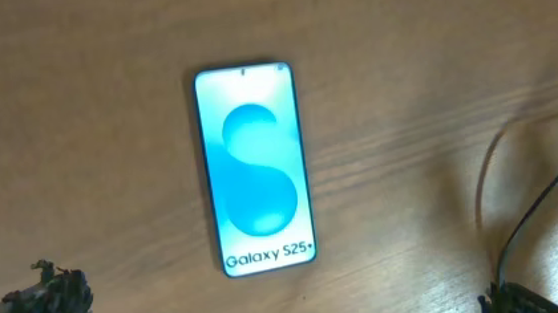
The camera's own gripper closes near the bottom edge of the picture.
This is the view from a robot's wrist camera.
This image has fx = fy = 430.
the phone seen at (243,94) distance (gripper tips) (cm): 24
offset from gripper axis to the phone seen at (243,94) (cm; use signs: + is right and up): (-4, -3)
